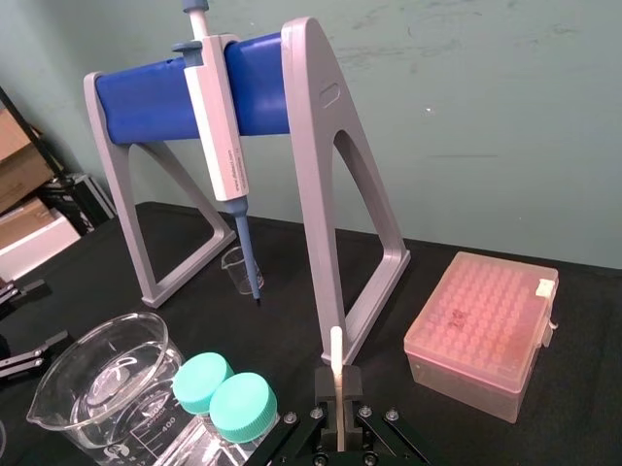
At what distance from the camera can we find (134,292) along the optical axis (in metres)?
0.552

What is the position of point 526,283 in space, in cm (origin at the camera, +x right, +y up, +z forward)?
(17.0, -3.6, 30.5)

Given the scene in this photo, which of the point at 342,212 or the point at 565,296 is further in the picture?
the point at 342,212

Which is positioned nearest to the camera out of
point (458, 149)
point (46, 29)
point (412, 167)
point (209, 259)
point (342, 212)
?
point (209, 259)

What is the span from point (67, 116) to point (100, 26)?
1.859 ft

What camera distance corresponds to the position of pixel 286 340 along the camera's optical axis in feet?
1.308

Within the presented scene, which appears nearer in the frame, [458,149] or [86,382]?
[86,382]

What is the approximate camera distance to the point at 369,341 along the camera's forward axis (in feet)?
1.207

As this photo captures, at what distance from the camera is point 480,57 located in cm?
56.3

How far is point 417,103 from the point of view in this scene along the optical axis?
0.658m

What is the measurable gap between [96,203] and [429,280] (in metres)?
1.579

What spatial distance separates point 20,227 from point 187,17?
1198 millimetres

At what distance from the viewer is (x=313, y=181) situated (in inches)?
11.08

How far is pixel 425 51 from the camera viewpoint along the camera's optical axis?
23.60 inches

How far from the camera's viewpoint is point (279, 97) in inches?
11.08

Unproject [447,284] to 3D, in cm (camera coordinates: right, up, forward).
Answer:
(11.4, -3.9, 32.7)

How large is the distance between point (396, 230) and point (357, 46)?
402 mm

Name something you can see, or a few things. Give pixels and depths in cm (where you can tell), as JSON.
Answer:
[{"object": "pink tip box", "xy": [486, 331], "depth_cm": 28.0}, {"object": "thermometer", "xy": [337, 350]}]
